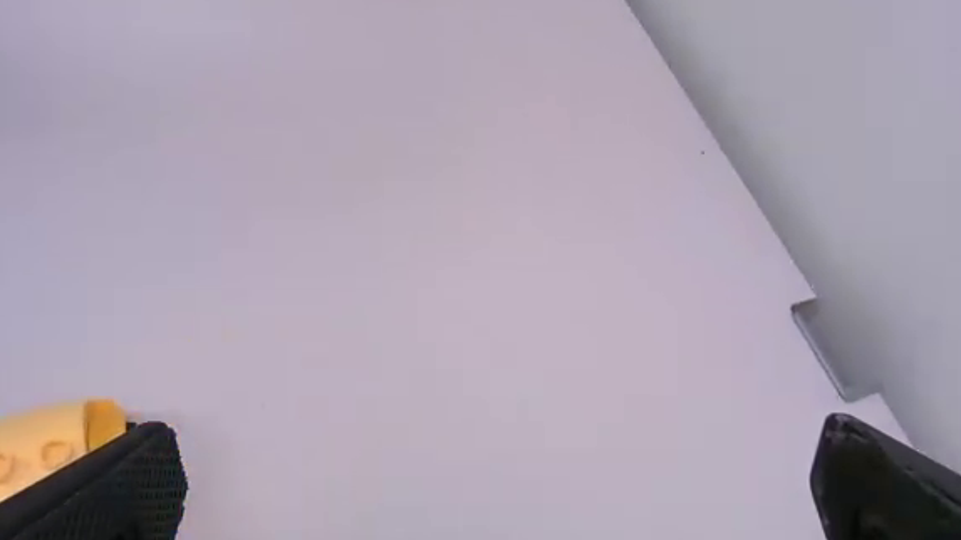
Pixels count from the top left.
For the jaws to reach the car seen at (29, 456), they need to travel 15 cm left, 9 cm down and 8 cm forward.
